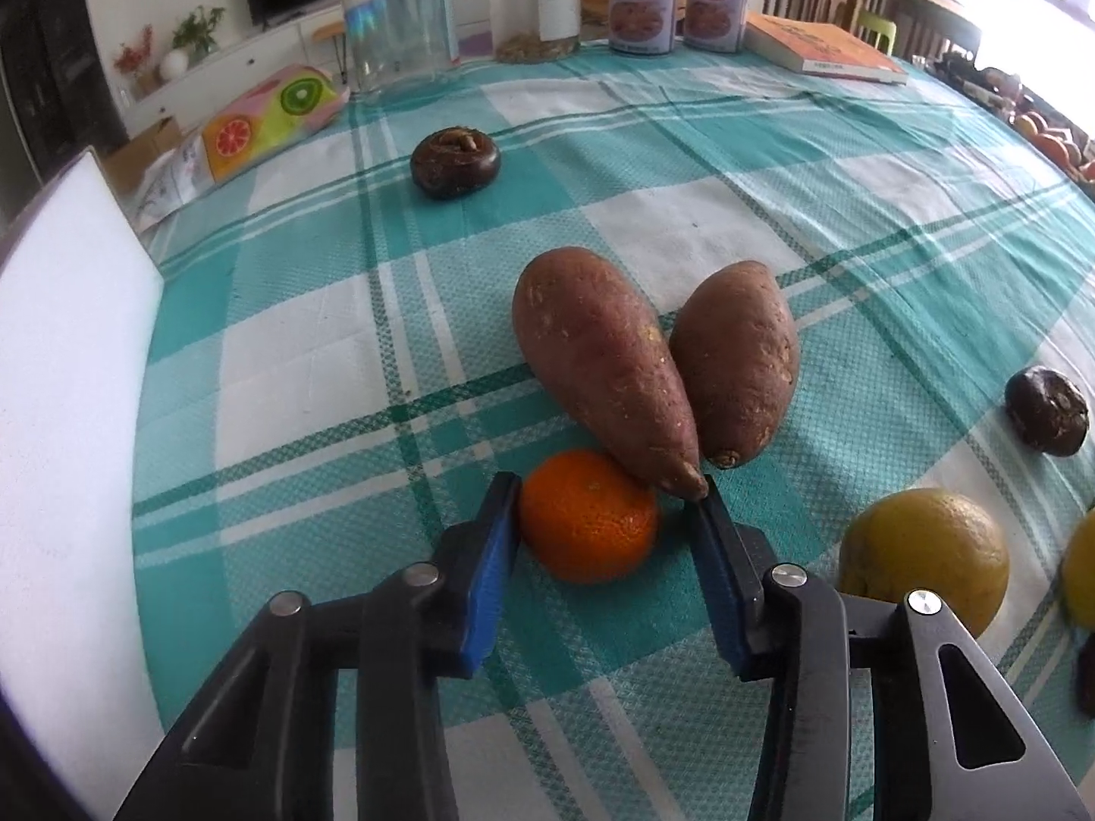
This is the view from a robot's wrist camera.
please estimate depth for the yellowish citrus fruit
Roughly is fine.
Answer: 8 centimetres
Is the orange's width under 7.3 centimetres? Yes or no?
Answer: yes
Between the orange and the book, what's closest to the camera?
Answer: the orange
